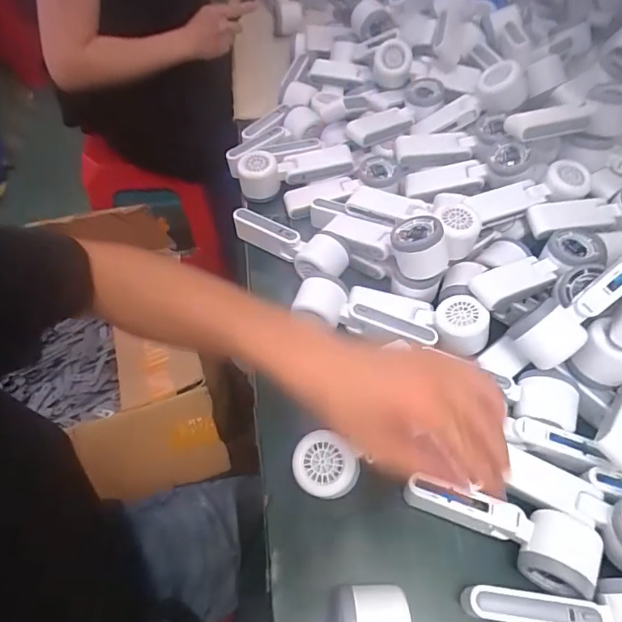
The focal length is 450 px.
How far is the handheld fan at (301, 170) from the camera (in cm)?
66.2
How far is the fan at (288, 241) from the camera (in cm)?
58.9
